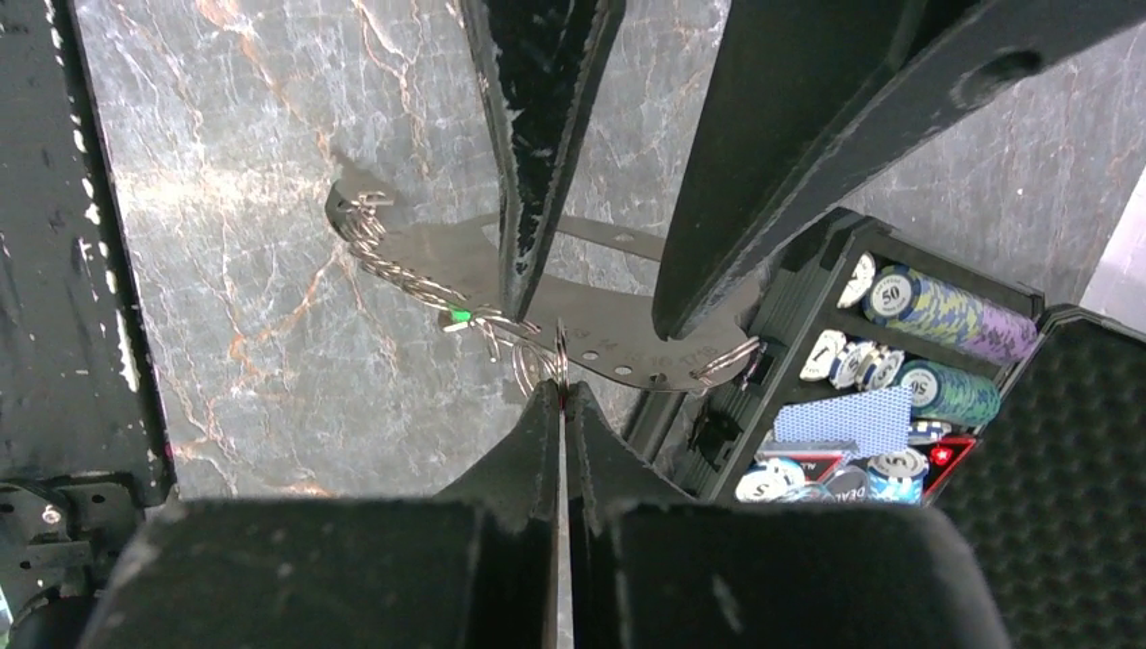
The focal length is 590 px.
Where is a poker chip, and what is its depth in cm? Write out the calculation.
Pixel: (829, 344)
Opposite edges: (809, 380), (837, 332)
Size in the image = √((837 - 809)² + (380 - 332)²) = 56 px
Actual size ≈ 3.6 cm
Distance = focal length · actual size / size in the image = 590 · 3.6 / 56 = 37.9 cm
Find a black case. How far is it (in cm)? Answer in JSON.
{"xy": [1039, 496], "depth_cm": 45.0}
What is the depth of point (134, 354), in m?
0.303
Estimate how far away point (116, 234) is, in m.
0.279
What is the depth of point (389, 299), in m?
0.329
